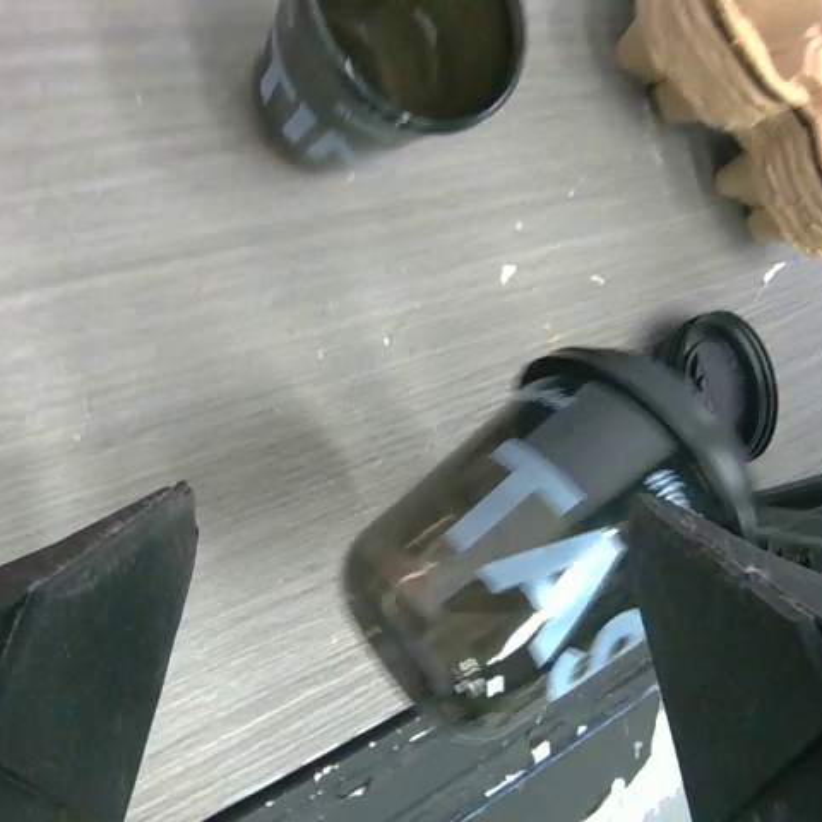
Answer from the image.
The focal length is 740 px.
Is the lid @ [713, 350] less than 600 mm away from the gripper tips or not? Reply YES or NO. YES
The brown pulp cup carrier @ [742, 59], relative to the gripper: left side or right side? Right
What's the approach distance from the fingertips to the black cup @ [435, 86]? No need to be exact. Approximately 214 mm
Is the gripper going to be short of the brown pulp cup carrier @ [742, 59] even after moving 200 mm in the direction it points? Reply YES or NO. YES
